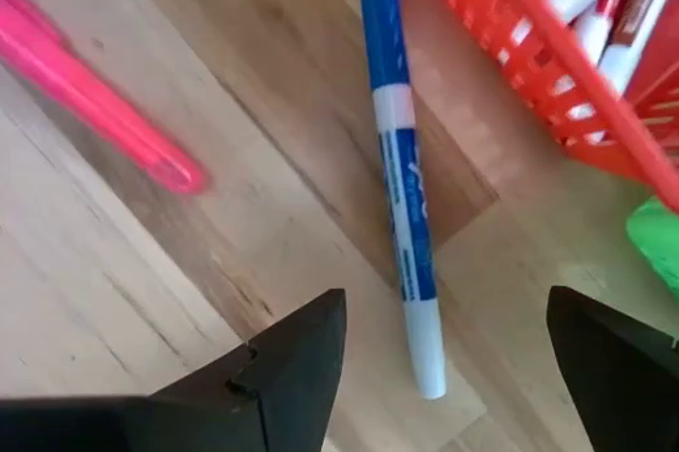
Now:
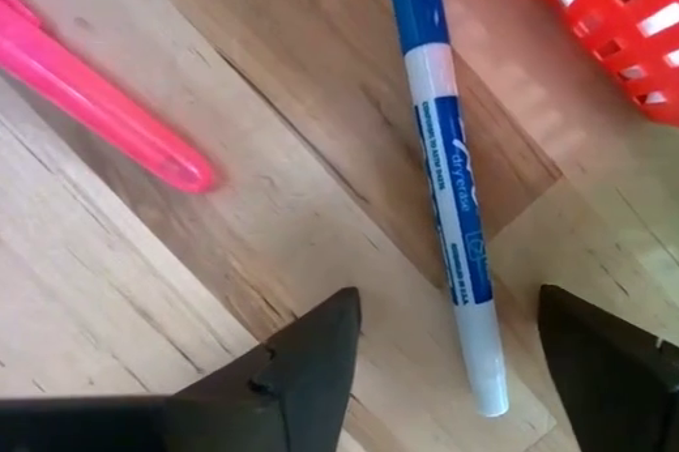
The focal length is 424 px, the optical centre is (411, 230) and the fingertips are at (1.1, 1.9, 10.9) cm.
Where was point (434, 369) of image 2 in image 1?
[386, 357]
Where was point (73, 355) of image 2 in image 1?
[60, 335]
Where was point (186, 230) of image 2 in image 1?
[174, 226]
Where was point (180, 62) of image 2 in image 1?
[182, 82]
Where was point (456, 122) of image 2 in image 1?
[412, 149]
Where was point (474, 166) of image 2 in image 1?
[426, 186]
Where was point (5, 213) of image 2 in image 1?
[6, 201]
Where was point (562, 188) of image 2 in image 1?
[499, 209]
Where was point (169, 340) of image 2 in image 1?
[149, 323]
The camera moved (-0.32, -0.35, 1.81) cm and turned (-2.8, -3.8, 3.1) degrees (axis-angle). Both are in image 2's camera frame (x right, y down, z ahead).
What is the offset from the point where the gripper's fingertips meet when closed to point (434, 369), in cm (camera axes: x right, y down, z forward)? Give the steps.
Same point in image 1: (386, 357)
Lens distortion: small
With the camera's turn undone = (386, 357) rotated by (2.8, 3.8, -3.1) degrees = (421, 335)
Parallax in y = 335 - 369 = -34 px
Pixels from centre = 335 - 230 = 105 px
Depth = (focal length * move down - pixels from centre * move ahead) / parallax = (424 * (-0.35) - 105 * 1.81) / (-34) = (-148.4 - 190.05) / (-34) = -338.45 / (-34) = 10.0 cm
Right of the camera = (x - centre x) * depth / focal length = (434 - 411) * 10.0 / 424 = 0.5 cm
Down from the camera = (y - centre y) * depth / focal length = (369 - 230) * 10.0 / 424 = 3.3 cm
From the fingertips = (right, down, depth) - fingertips = (0.5, 3.3, 10.0) - (1.1, 1.9, 10.9) = (-0.6, 1.4, -0.9) cm
Between the fingers? yes
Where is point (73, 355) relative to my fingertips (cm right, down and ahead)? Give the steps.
Same point in image 1: (60, 335)
Lens distortion: small
With the camera's turn undone = (60, 335) rotated by (2.8, 3.8, -3.1) degrees = (114, 326)
Parallax in x = 114 - 73 = 41 px
Pixels from centre = 114 - 411 = -297 px
Depth = (focal length * move right - pixels from centre * move ahead) / parallax = (424 * (-0.32) - (-297) * 1.81) / 41 = (-135.68 - (-537.57)) / 41 = 401.89 / 41 = 9.8 cm
Right of the camera = (x - centre x) * depth / focal length = (73 - 411) * 9.8 / 424 = -7.8 cm
Down from the camera = (y - centre y) * depth / focal length = (355 - 230) * 9.8 / 424 = 2.9 cm
From the fingertips = (right, down, depth) - fingertips = (-7.8, 2.9, 9.8) - (1.1, 1.9, 10.9) = (-8.9, 1.0, -1.1) cm
Between the fingers? no
